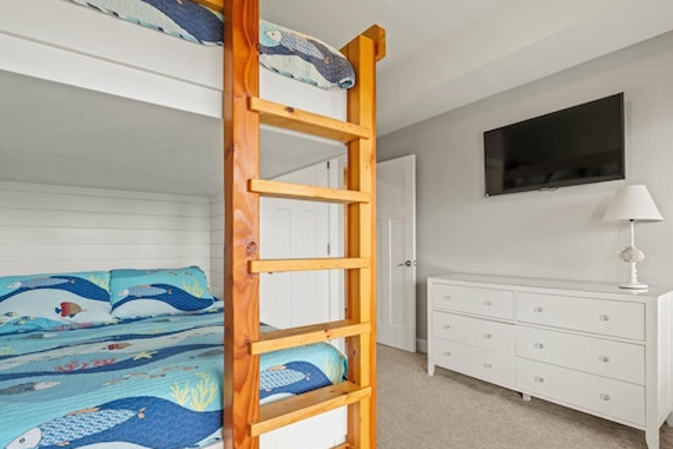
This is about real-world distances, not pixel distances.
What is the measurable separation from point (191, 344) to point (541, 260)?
2.58m

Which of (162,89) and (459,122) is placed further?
(459,122)

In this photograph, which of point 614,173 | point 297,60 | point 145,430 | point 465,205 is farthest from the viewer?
point 465,205

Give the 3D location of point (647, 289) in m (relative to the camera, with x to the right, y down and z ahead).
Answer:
(1.84, 0.39, 2.10)

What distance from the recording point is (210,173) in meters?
2.28

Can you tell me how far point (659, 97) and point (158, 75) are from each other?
287cm

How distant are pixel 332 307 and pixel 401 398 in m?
1.34

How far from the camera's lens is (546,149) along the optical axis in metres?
2.77

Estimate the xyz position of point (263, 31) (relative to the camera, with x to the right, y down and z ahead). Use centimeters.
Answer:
(-23, -62, 120)

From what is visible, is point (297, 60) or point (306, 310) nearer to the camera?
point (297, 60)

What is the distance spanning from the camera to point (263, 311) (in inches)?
130

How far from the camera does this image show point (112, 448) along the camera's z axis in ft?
2.96

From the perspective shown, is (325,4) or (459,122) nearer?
(325,4)

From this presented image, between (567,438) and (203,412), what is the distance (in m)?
2.04

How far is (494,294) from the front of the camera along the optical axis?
8.47ft

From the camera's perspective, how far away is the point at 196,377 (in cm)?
111

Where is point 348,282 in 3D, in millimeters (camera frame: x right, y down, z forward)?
(51, 240, 1441)

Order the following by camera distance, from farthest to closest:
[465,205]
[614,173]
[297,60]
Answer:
1. [465,205]
2. [614,173]
3. [297,60]

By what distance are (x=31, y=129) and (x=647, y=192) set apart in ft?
10.4

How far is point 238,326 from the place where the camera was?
1.05m

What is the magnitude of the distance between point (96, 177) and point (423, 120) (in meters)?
2.96

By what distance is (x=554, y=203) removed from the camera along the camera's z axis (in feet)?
9.10

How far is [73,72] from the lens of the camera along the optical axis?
941mm
